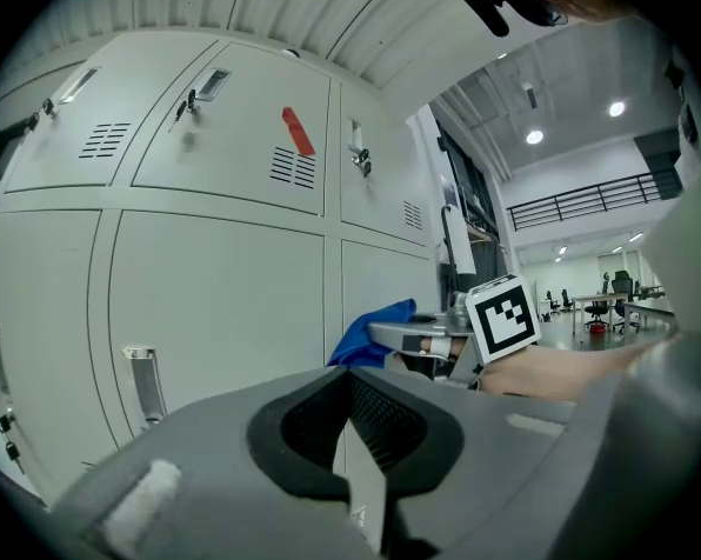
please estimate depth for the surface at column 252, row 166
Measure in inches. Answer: around 7.6 inches
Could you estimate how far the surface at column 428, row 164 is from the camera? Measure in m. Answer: around 1.445 meters
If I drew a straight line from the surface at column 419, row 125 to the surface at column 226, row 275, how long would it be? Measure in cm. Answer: around 234.0 centimeters
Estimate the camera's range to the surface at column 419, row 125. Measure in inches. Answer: around 60.0 inches
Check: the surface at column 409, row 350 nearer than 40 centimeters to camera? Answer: yes
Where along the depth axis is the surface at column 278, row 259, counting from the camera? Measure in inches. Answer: around 8.1 inches
